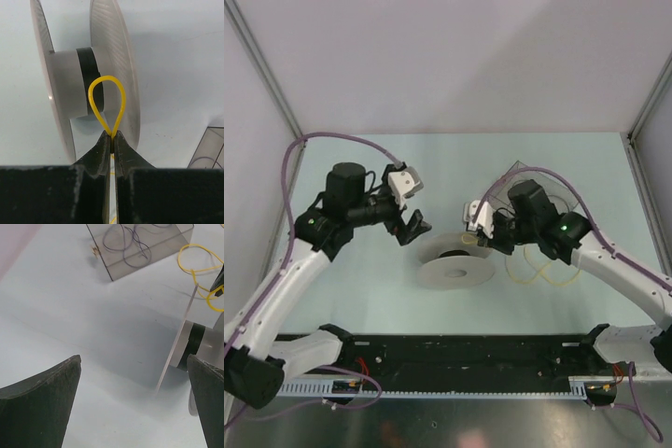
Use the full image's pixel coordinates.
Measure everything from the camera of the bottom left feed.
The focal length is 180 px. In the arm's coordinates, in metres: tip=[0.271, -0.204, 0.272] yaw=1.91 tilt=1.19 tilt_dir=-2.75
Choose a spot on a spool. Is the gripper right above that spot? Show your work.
Spool: at (204, 347)
Spot straight below the gripper: (152, 380)
Offset right in the image ≈ 0.084 m
Offset up in the image ≈ 0.035 m
Image right, in the arm's axes = (cos(yaw), sin(yaw)) = (cos(1.91), sin(1.91)) = (-0.333, 0.943)
Image up, in the arm's axes = (-sin(yaw), cos(yaw)) = (-0.943, -0.333)
Move = offset right * image right + offset up * image up = 0.084 * (-0.333, 0.943) + 0.035 * (-0.943, -0.333) = (-0.061, 0.068) m
Target = tip + move = (0.271, -0.204) + (-0.061, 0.068) = (0.210, -0.136) m
Distance to move = sqrt((-0.061)^2 + 0.068^2) = 0.091 m
Lined up (within 0.02 m)? 0.091 >= 0.02, so no
